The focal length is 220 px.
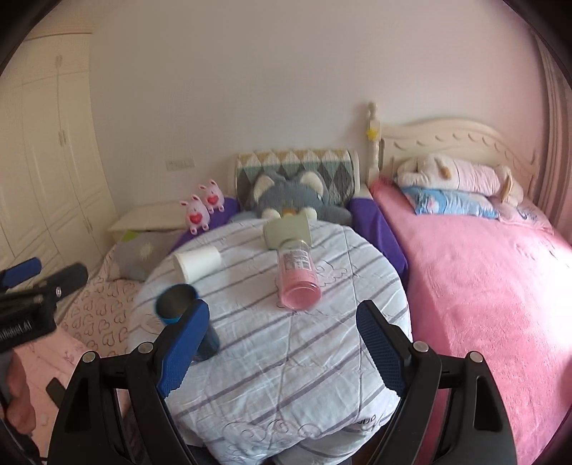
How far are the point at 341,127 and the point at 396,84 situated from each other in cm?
47.6

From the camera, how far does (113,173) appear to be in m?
1.53

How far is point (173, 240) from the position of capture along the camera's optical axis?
112.7cm

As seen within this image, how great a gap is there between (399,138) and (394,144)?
0.05m

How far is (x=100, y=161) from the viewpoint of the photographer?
1456 mm

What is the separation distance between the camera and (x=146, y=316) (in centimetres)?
36.0

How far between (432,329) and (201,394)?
1.925 ft

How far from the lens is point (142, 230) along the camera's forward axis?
1.31 metres

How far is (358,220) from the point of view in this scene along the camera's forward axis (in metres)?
0.92

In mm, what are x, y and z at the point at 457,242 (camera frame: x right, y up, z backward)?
(724, 11, -695)

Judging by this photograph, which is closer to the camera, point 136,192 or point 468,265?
point 468,265

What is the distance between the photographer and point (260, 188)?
3.717 feet

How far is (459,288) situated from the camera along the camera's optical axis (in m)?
0.52

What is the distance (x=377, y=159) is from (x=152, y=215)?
5.282 feet

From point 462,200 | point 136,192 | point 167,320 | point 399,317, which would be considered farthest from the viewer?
point 136,192

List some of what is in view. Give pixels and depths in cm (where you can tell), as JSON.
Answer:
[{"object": "pink glass", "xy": [299, 275]}, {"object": "blue cup", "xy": [173, 304], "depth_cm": 26.8}]

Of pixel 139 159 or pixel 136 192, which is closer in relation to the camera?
pixel 139 159

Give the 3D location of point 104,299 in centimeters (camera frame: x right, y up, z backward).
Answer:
(-106.1, -32.4, -97.3)
